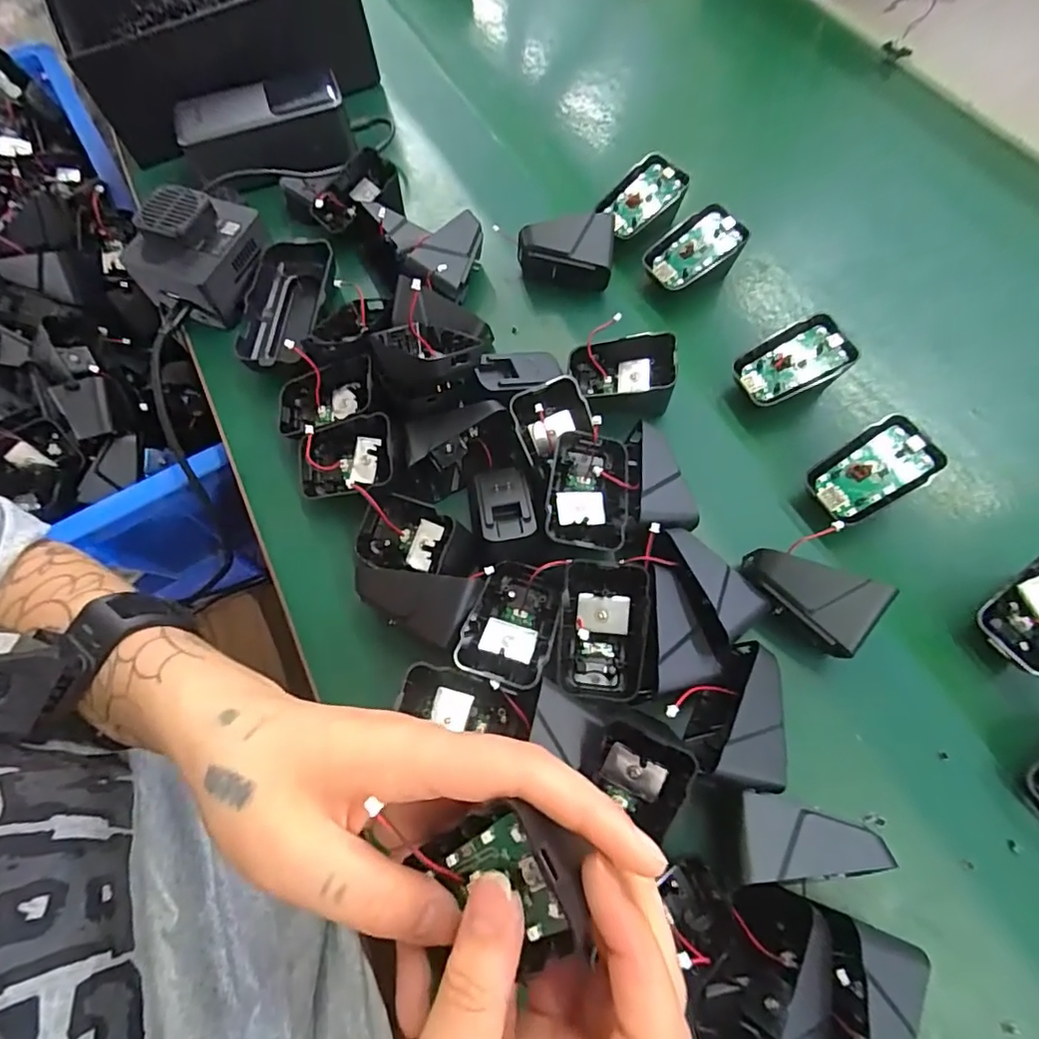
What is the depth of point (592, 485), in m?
0.314
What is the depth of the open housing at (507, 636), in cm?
30.4
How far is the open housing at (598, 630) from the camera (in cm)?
30.0
